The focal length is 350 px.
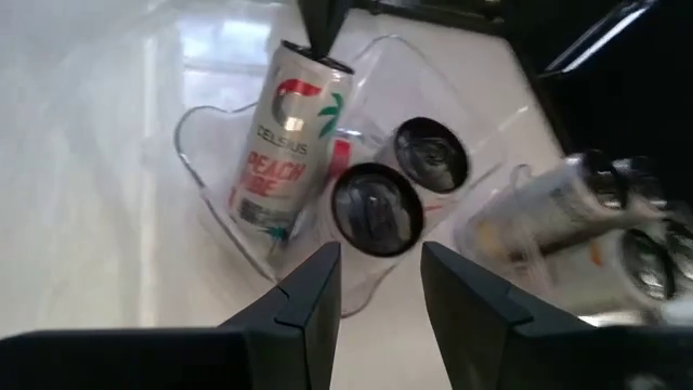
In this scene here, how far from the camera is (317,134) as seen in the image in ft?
0.83

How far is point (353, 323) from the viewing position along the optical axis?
1.049 ft

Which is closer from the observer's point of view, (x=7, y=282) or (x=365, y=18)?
(x=7, y=282)

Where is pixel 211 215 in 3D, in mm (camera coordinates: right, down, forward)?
(-126, 17, 316)

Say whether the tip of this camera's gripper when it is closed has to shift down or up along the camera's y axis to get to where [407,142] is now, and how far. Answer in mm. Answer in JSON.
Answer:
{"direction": "up", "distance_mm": 53}

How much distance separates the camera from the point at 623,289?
0.24 metres

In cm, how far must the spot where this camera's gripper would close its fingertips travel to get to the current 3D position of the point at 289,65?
16.7

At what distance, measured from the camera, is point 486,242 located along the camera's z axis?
0.35 meters

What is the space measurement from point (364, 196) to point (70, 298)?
232mm

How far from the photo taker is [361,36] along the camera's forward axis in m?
0.51

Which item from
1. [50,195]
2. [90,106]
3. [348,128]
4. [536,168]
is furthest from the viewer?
[536,168]

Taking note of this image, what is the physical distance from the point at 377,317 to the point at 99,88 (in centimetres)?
34.3

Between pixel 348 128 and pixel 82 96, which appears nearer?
pixel 82 96

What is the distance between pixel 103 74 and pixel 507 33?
25.03 inches

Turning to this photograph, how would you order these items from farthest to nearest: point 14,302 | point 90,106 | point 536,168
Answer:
point 536,168 > point 90,106 > point 14,302

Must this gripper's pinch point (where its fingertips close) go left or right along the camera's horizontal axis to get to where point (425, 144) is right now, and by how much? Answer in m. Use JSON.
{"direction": "right", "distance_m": 0.038}

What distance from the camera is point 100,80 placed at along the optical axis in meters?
0.33

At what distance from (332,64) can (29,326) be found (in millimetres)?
275

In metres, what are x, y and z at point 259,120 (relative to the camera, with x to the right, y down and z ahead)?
(-0.066, -0.054, 0.250)

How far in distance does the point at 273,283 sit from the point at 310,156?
0.406ft

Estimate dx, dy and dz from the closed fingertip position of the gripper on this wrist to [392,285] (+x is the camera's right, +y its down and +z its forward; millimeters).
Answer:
(31, 71, 242)

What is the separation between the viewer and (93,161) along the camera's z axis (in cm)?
29.9

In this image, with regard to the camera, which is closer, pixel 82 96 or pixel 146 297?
pixel 146 297

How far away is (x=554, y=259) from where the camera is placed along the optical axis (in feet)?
0.97

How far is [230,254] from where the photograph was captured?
1.009ft

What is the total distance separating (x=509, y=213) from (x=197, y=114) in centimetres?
32.2

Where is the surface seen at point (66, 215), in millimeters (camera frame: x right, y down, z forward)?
(-225, 15, 275)
